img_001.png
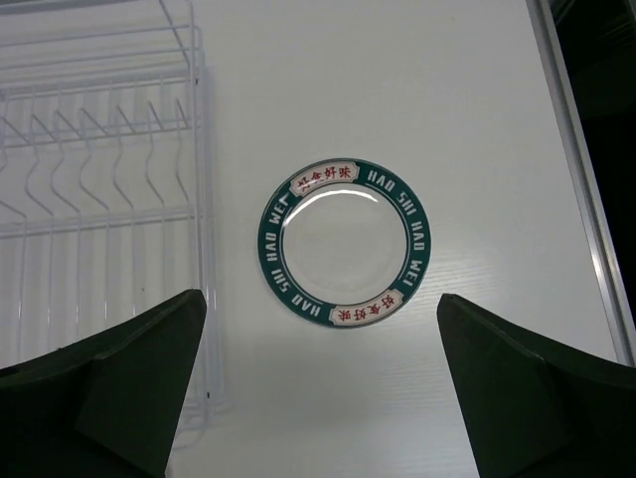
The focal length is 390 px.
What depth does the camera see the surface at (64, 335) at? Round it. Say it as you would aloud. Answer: forty-one centimetres
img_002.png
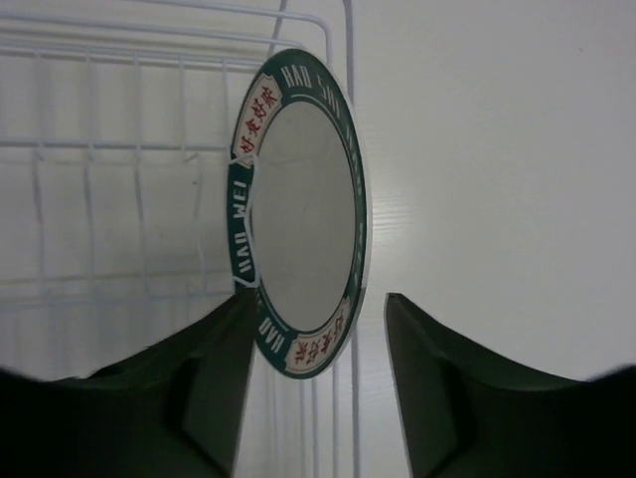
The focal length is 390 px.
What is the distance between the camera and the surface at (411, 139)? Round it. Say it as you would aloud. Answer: thirty-five centimetres
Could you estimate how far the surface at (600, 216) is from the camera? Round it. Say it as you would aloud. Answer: forty-one centimetres
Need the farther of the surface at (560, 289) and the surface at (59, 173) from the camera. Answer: the surface at (560, 289)
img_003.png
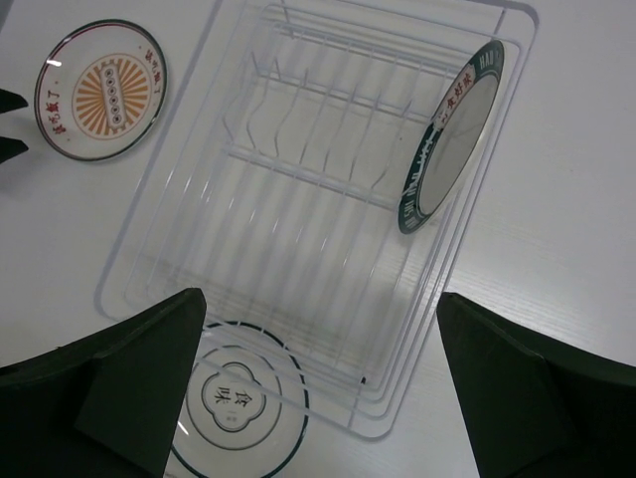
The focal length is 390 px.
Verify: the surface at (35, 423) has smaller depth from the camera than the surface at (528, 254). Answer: yes
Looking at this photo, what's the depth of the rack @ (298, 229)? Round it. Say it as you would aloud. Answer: forty-seven centimetres
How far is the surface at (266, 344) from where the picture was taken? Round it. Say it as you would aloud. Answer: forty-five centimetres
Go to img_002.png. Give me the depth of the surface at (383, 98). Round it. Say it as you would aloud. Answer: thirty-four centimetres
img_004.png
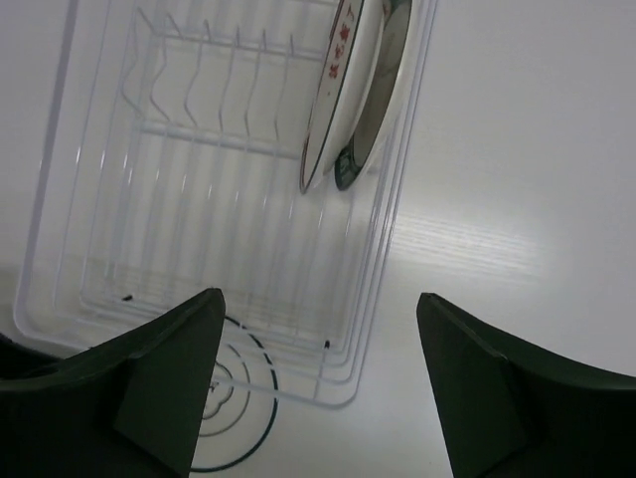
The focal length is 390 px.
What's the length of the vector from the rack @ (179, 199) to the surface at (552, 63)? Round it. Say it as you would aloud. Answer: forty-two centimetres
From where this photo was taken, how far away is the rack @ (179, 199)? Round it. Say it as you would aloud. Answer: forty-four centimetres
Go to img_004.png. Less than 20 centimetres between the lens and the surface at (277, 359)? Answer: no
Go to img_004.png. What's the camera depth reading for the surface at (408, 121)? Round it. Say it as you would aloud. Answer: forty-one centimetres
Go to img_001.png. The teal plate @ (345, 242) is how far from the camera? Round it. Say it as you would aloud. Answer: forty-two centimetres
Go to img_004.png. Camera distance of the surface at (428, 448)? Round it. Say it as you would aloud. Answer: forty-two centimetres
